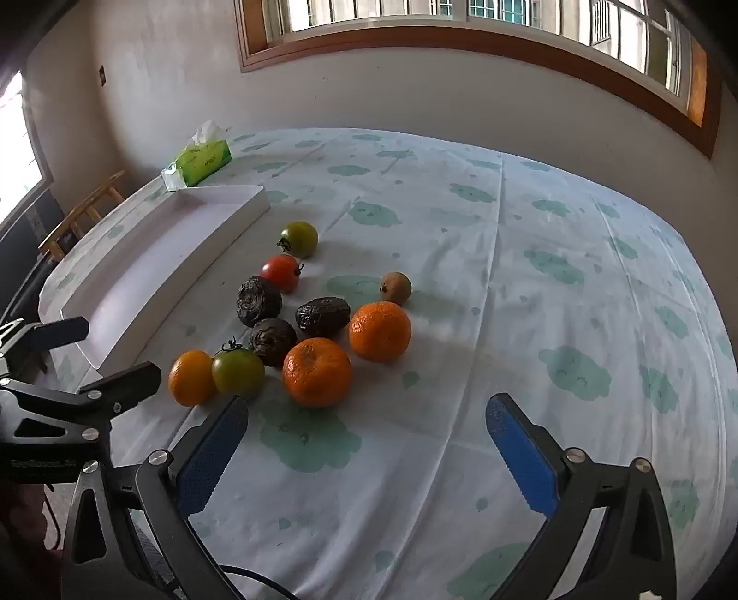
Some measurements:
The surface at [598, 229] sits 28.6 cm from the camera.
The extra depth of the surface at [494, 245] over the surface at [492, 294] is 4.1 cm.
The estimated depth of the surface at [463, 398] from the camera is 16.9 cm.
